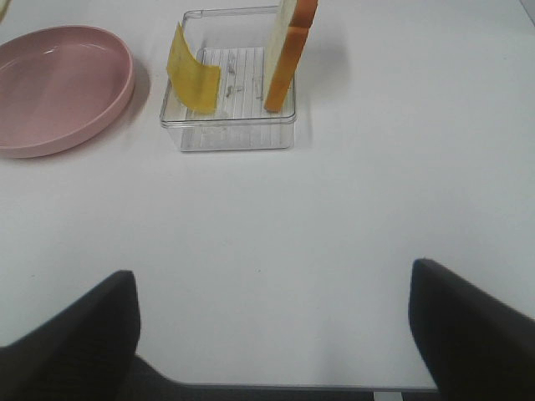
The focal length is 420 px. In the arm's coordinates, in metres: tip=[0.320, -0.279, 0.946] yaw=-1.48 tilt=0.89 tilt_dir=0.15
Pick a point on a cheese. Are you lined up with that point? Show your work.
Cheese: pixel (192, 79)
Going straight down, the gripper lands at: (281, 376)
Offset right in the picture ≈ -0.097 m
Offset up in the picture ≈ 0.313 m
Picture right, in the arm's axes = (cos(yaw), sin(yaw)) = (cos(-1.48), sin(-1.48)) = (0.091, -0.996)
Picture up, in the arm's axes = (-sin(yaw), cos(yaw)) = (0.996, 0.091)
Move = offset right × picture right + offset up × picture up = -0.097 × (0.091, -0.996) + 0.313 × (0.996, 0.091) = (0.303, 0.125) m
Target = tip + move = (0.320, -0.279) + (0.303, 0.125) = (0.623, -0.154) m
Distance to move = √(0.303² + 0.125²) = 0.328 m
Lined up (within 0.02 m)? 0.328 ≥ 0.02, so no
